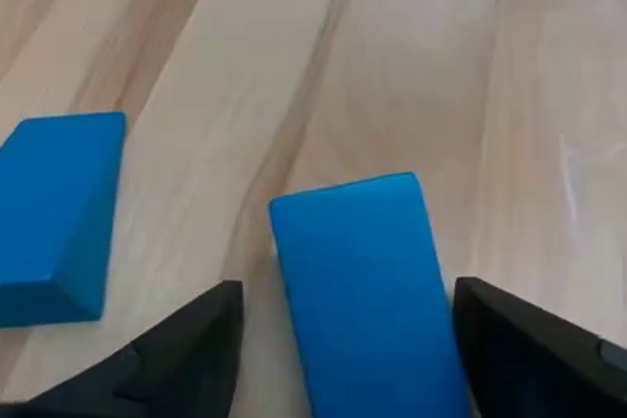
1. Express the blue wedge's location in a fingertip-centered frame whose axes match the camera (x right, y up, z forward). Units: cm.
-6.8, 1.7, -0.7
